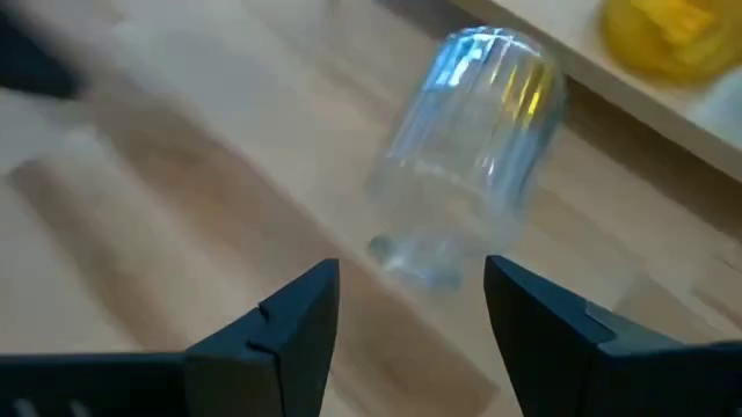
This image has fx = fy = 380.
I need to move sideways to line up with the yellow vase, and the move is 10 centimetres right.
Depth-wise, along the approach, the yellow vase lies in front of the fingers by 6 centimetres.
